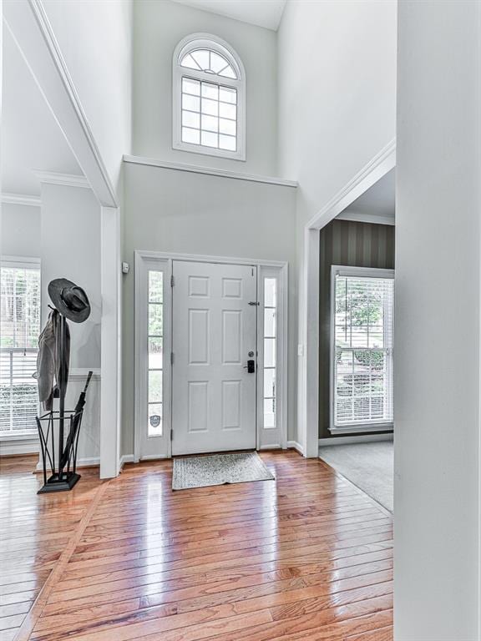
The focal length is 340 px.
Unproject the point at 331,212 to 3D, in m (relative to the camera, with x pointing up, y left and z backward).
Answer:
(0.99, -0.83, -3.12)

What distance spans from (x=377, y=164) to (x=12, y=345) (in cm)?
394

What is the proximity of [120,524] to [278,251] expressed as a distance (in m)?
2.87

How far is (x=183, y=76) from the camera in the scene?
4105mm

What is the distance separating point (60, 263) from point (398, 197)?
3.33 metres

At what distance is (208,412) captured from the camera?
141 inches

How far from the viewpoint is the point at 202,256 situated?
355 centimetres

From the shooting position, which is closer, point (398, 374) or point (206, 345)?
point (398, 374)

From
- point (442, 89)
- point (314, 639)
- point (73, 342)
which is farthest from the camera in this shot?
point (73, 342)

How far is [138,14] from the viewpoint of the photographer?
3.91m

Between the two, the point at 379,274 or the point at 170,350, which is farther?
the point at 379,274

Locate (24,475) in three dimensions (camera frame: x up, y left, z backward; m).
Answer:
(-1.42, 1.98, -3.14)

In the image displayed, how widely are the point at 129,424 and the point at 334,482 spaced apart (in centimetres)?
197

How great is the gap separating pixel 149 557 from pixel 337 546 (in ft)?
3.65

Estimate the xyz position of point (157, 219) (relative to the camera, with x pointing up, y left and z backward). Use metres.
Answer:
(1.02, 0.84, -3.47)

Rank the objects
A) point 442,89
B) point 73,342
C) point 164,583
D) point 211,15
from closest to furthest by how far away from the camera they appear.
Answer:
point 442,89
point 164,583
point 73,342
point 211,15

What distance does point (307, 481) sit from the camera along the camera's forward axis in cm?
294

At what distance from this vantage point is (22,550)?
6.72 ft

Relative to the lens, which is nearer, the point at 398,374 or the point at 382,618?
the point at 398,374

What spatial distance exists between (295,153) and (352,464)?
133 inches

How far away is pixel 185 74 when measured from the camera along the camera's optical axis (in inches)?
162

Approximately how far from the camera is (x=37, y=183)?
3541mm

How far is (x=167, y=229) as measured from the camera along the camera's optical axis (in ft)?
11.5
